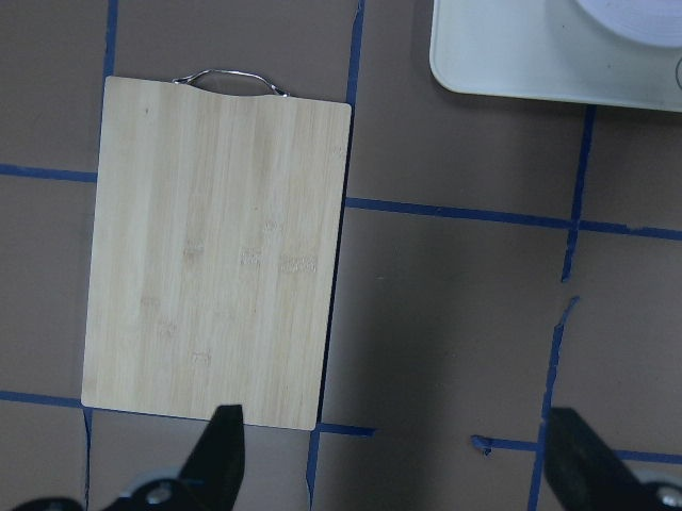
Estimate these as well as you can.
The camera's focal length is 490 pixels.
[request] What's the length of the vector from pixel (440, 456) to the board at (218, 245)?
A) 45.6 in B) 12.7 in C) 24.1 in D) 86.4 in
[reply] B
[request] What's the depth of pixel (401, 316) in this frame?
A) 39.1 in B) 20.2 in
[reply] B
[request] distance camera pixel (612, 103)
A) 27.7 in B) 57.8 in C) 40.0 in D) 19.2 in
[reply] D
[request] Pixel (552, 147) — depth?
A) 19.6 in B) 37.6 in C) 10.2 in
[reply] A
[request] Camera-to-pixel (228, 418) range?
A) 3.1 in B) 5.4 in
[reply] B
